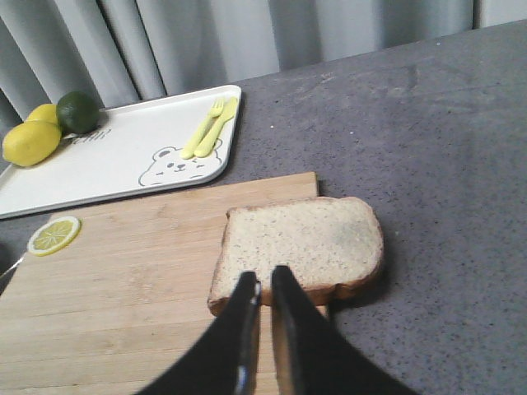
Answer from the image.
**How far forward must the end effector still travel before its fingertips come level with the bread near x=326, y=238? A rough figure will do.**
~0.20 metres

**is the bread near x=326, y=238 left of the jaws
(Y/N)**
N

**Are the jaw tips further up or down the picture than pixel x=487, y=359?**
up

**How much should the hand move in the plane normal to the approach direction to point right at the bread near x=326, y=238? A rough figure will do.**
right 0.05 metres, then down 0.08 metres

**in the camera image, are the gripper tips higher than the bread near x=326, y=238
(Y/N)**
N

